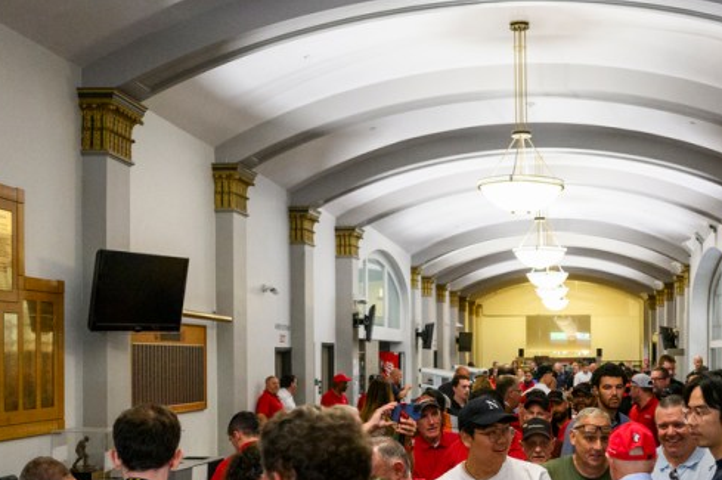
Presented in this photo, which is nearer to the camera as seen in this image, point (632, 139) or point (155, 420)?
point (155, 420)

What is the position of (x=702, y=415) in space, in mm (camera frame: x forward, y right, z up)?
(2992, 1096, -562)

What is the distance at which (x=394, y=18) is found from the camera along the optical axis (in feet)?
29.9

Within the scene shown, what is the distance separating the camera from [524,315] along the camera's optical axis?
129 ft

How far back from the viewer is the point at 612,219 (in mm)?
20987

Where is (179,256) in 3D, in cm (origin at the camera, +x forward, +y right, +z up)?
(1003, -175, -19)

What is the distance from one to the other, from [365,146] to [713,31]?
5.50 meters

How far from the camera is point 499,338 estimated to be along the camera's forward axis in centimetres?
3976

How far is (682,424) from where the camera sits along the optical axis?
10.7ft

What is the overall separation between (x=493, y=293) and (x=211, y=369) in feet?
95.1

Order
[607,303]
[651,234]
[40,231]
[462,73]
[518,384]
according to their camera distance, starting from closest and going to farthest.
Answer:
[40,231] < [518,384] < [462,73] < [651,234] < [607,303]

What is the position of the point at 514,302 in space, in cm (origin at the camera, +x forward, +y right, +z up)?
(3953, 630, -253)

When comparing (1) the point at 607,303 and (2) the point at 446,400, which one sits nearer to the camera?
(2) the point at 446,400

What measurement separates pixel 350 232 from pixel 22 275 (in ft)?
30.8

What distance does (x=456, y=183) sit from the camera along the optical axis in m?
17.3

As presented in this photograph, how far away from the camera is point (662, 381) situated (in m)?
10.6

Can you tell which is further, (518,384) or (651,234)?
(651,234)

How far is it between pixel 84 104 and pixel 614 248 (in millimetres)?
19578

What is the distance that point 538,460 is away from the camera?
16.6ft

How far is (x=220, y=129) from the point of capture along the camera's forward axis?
11.1 meters

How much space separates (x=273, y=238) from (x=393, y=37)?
4.10m

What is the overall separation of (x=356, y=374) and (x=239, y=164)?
6588 millimetres

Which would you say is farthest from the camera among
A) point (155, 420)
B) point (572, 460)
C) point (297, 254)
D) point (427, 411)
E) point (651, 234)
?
point (651, 234)
